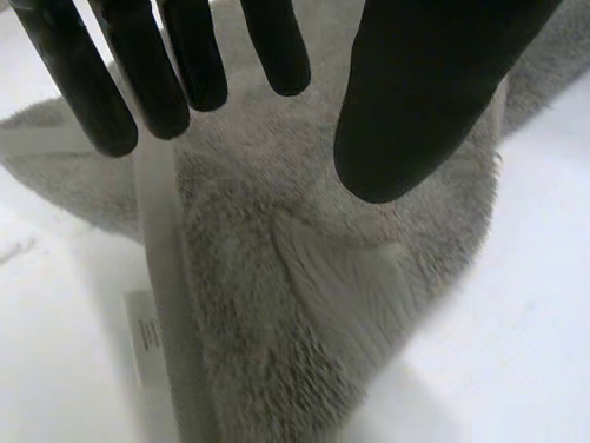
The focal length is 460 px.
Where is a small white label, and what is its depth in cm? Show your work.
Position in the image: (140, 302)
Endpoints: (139, 291), (153, 387)
Span in the image = sqrt((153 - 139)^2 + (387 - 291)^2) = 97 px
Real span: about 4.6 cm
Depth = focal length * real span / span in the image = 460 * 4.6 / 97 = 21.8 cm
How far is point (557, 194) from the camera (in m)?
0.20
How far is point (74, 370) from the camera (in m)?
0.20
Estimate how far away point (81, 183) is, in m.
0.30
